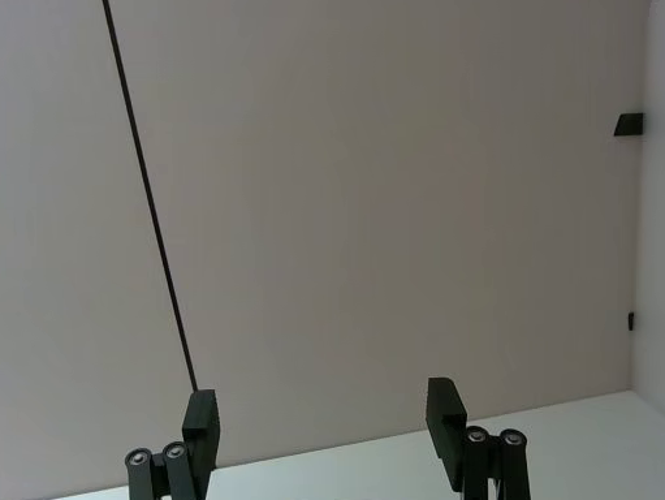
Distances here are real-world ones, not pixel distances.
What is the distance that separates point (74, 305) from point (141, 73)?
0.196 metres

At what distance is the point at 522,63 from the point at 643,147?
13.6 cm

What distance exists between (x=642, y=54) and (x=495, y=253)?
0.656ft

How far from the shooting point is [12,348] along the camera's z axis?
0.418 m

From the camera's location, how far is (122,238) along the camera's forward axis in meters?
0.406

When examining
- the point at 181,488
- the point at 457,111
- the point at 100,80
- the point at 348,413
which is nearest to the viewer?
the point at 181,488

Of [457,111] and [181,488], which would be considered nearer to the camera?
[181,488]

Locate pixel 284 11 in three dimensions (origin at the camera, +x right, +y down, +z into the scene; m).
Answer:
(-0.036, -0.178, 0.378)

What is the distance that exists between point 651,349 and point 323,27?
16.22 inches

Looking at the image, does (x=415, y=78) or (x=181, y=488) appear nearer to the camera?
(x=181, y=488)

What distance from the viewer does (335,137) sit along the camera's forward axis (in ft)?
1.340

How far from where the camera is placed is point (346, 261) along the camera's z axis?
0.439 m

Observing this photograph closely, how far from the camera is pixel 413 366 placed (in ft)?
1.562

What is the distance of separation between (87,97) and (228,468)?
1.137 ft

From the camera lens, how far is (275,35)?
382mm

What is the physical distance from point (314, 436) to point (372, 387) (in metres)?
0.073

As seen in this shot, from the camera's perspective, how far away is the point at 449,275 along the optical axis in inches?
17.96

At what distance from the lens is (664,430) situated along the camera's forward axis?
473 mm

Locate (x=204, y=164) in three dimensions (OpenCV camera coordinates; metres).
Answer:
(-0.101, -0.067, 0.400)

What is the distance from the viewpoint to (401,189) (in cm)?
42.8

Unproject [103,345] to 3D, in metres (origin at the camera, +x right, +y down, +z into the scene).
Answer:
(-0.196, 0.082, 0.428)

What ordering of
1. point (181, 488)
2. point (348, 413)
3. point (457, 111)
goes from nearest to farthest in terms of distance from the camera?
point (181, 488) < point (457, 111) < point (348, 413)

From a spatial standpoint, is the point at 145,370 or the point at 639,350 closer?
the point at 145,370
